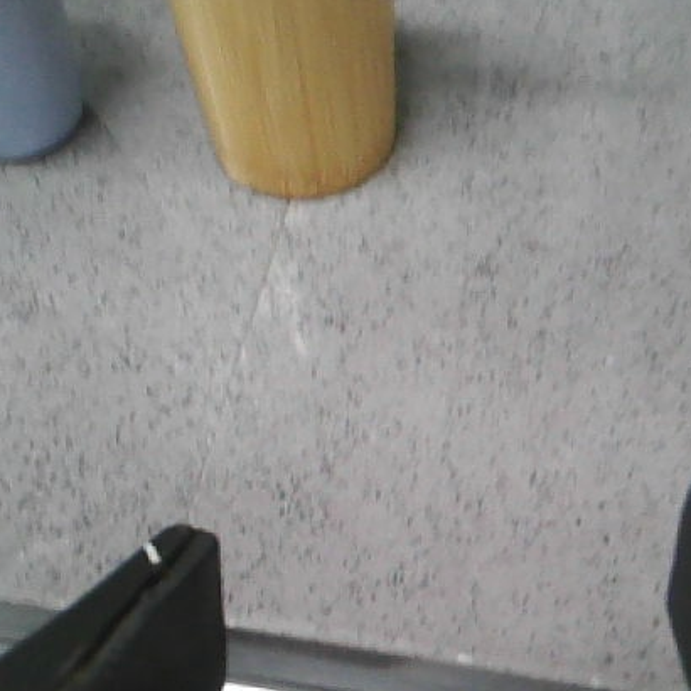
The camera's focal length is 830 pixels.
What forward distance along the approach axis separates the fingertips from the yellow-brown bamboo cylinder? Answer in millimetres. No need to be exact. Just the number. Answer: 199
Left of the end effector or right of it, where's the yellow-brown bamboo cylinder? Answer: left
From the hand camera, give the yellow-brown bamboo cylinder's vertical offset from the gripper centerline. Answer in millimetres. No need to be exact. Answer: up 70
